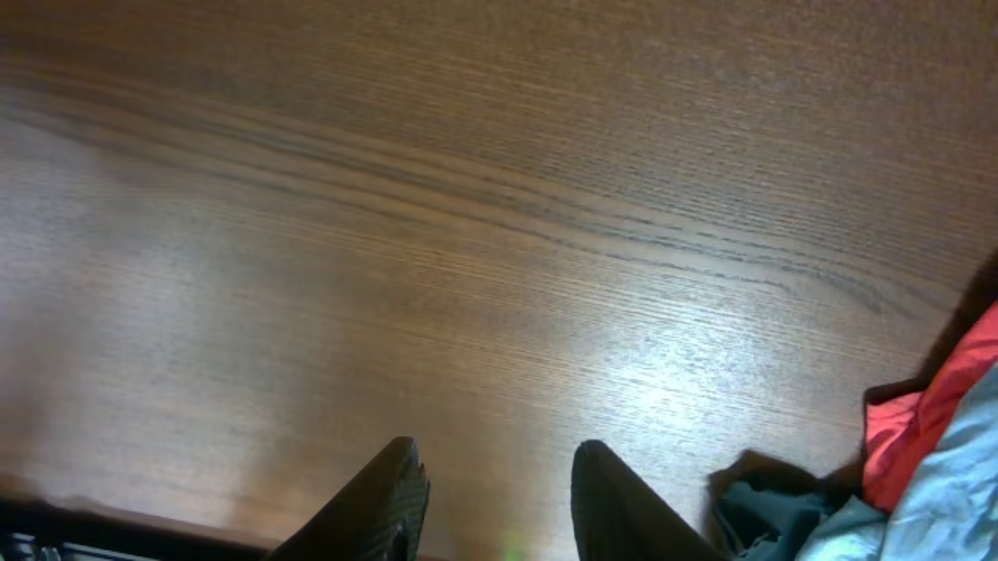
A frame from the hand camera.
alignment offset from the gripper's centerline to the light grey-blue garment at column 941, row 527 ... 23.6 cm to the right, 15.9 cm down.
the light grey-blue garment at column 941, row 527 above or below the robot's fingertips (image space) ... Below.
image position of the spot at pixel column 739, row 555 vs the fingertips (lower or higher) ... Lower.
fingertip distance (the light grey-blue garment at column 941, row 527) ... 30.7 cm.
